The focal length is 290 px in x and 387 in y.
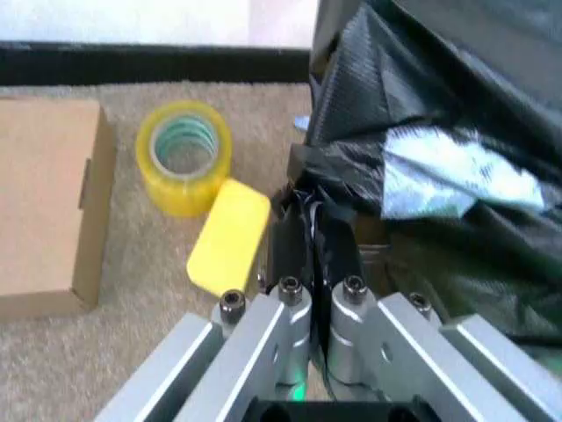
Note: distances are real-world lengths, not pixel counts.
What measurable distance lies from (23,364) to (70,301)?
0.218 feet

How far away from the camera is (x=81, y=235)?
0.294 metres

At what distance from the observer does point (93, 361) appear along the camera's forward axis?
299mm

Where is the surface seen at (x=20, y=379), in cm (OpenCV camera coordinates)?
(-25.8, 12.5, 28.2)

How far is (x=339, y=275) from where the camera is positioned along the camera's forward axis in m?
0.096

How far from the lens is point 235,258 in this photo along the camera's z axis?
1.120 ft

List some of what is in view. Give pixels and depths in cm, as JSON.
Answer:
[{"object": "yellow block", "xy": [231, 234], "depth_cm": 35.2}]

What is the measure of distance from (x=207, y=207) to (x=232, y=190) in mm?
39

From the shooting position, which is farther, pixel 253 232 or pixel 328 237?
pixel 253 232

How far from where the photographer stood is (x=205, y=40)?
438mm

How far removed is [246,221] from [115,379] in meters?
0.190

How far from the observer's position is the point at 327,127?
0.405ft

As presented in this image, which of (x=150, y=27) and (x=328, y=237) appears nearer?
(x=328, y=237)

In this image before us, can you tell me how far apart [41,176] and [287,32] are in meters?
0.362

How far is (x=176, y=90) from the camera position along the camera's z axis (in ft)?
1.521

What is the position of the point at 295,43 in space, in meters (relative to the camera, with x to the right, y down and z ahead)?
(0.027, -0.211, 0.475)

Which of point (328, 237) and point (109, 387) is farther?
point (109, 387)

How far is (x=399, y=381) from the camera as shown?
0.072 metres
